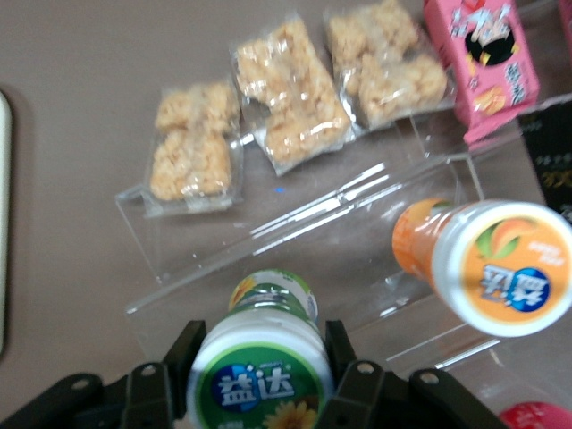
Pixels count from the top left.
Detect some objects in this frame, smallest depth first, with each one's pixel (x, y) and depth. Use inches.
orange gum bottle: [504, 268]; 5.3 in
black snack package: [546, 130]; 7.3 in
pink snack package: [483, 41]; 9.0 in
white plastic object: [5, 116]; 11.6 in

